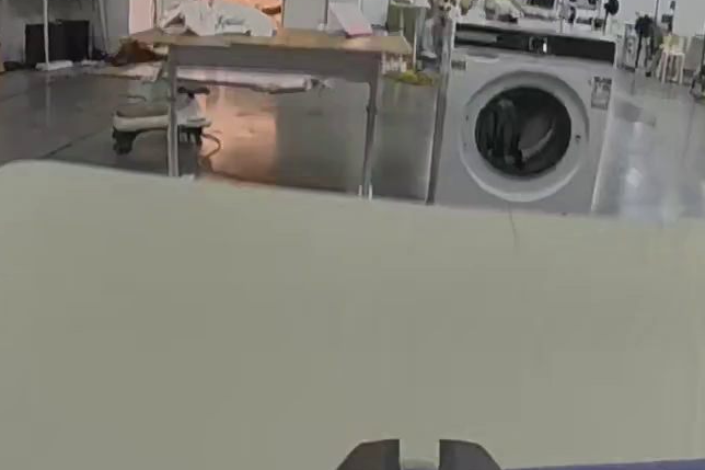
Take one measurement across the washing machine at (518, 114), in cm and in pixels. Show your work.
Actual span ≈ 58.5 cm
Edges: (445, 109), (606, 122)
Span in the image = sqrt((606 - 445)^2 + (122 - 109)^2) = 162 px
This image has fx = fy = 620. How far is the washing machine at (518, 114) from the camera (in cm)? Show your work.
Distance from the camera = focal length * actual span / span in the image = 620 * 58.5 / 162 = 223.9 cm
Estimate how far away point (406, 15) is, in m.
7.23
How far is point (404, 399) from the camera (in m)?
0.58
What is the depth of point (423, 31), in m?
6.89
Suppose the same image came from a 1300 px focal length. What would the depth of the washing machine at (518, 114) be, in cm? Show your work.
Distance from the camera = focal length * actual span / span in the image = 1300 * 58.5 / 162 = 469.4 cm
